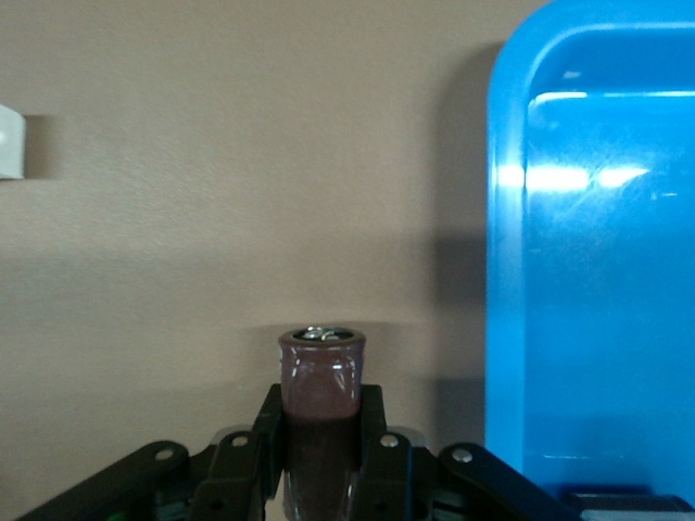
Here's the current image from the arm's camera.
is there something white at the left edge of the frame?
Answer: Yes, part of a white object shows at the left edge.
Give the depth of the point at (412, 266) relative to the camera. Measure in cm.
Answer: That's 17.5 cm.
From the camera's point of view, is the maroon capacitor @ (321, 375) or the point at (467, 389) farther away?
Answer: It would be the point at (467, 389).
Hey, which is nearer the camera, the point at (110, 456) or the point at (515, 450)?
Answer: The nearer one is the point at (515, 450).
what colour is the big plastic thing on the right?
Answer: bright blue
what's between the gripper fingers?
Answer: a dark brownish-maroon cylinder
